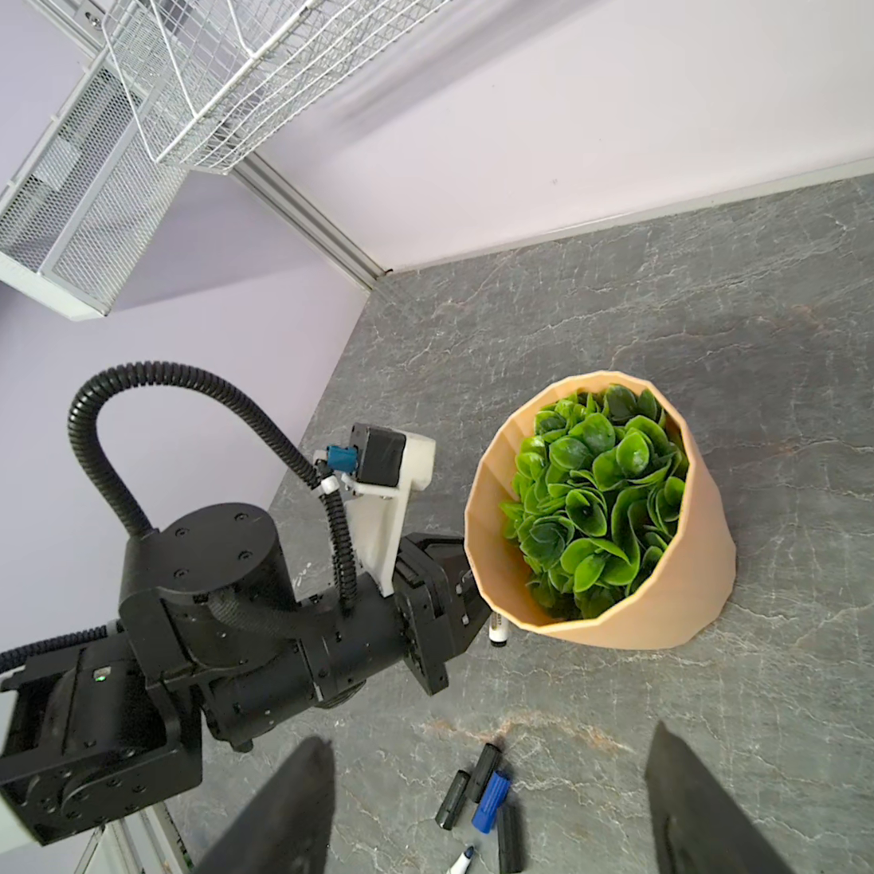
<question>What is the distance that the fingertips are from the blue pen cap @ (499, 781) (centimetres)?</question>
<answer>30.9</answer>
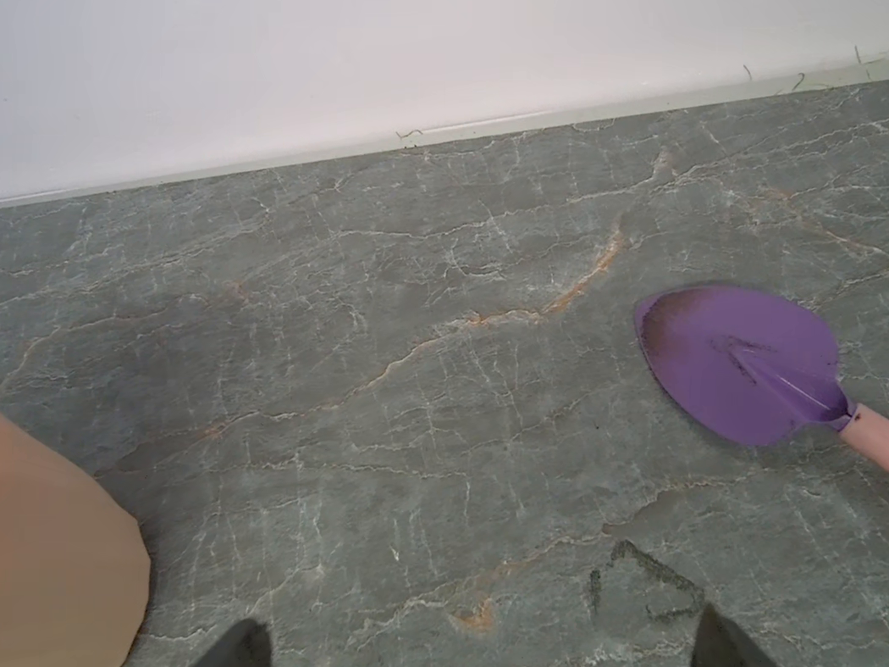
<question>What is the distance that the fingertips are from the purple shovel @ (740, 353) (centimetres)?</question>
<answer>21.9</answer>
